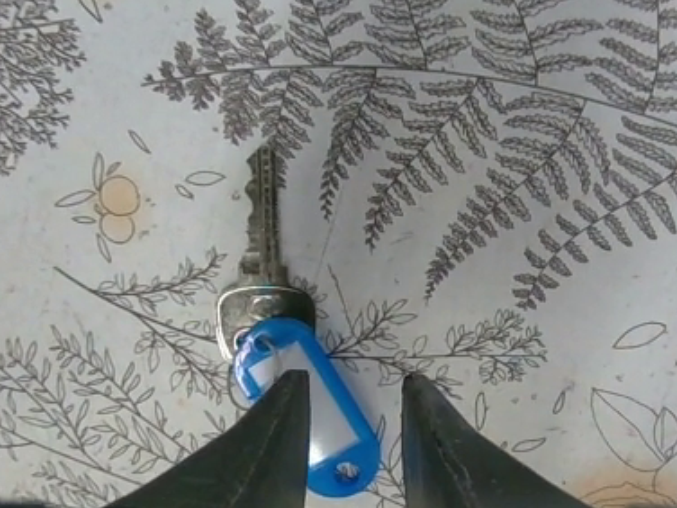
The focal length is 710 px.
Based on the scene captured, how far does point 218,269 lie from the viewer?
17.3cm

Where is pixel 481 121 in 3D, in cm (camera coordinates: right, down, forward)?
(3.2, -3.0, 16.1)

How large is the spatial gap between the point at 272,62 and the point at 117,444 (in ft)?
0.340

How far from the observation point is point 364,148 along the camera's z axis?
165mm

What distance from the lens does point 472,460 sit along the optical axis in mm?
94

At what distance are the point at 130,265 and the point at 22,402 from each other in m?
0.048

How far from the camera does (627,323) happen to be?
16.3 cm

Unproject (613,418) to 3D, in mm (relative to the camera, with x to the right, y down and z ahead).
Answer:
(66, 40, 166)

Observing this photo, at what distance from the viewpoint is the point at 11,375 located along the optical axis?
183 mm

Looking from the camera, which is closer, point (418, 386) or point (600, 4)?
point (418, 386)

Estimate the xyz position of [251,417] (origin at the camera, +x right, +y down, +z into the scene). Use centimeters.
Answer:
(-1.4, 2.7, 11.4)

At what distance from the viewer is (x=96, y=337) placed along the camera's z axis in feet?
0.587

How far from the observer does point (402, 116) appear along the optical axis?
163 mm

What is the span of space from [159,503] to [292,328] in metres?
0.091

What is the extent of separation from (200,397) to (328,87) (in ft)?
0.269

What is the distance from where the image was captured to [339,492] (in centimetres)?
17.3

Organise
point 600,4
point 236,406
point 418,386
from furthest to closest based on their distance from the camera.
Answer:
point 236,406
point 600,4
point 418,386

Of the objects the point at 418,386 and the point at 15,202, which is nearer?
the point at 418,386

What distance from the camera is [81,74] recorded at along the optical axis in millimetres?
171

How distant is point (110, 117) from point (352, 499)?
0.111m

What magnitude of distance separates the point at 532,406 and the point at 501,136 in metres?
0.065

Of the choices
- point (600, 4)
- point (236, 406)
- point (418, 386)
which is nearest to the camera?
point (418, 386)
